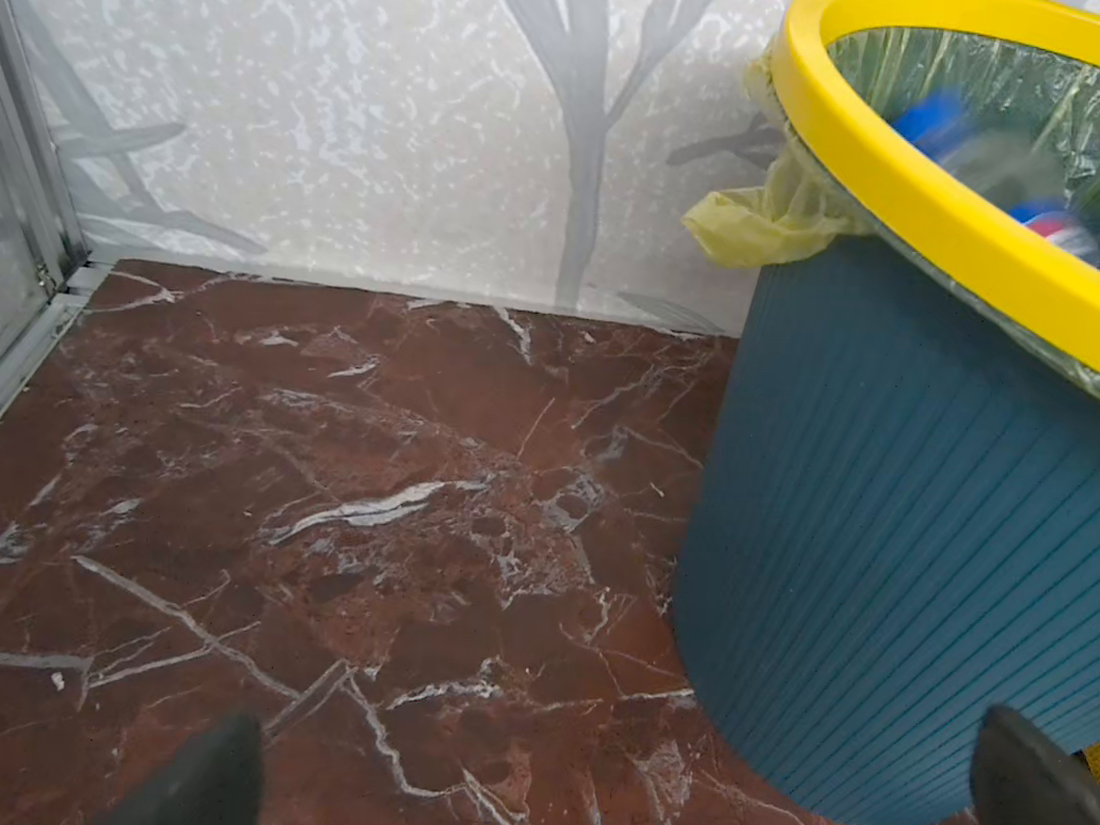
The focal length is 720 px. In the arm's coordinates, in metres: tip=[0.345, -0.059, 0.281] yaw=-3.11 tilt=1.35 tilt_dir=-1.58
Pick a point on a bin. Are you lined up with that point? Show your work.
Bin: at (1049, 494)
Going straight down, the gripper lands: below the image
Offset right in the image ≈ 0.125 m
Offset up in the image ≈ 0.081 m
Image right, in the arm's axes = (cos(yaw), sin(yaw)) = (cos(-3.11), sin(-3.11)) = (-1.000, -0.032)
Image up, in the arm's axes = (-sin(yaw), cos(yaw)) = (0.032, -1.000)
Move = offset right × image right + offset up × image up = 0.125 × (-1.000, -0.032) + 0.081 × (0.032, -1.000) = (-0.122, -0.085) m
Goal = tip + move = (0.345, -0.059) + (-0.122, -0.085) = (0.223, -0.144) m
Length of the move = √((-0.122)² + (-0.085)²) = 0.149 m
Lined up (within 0.02 m)? 0.149 ≥ 0.02, so no
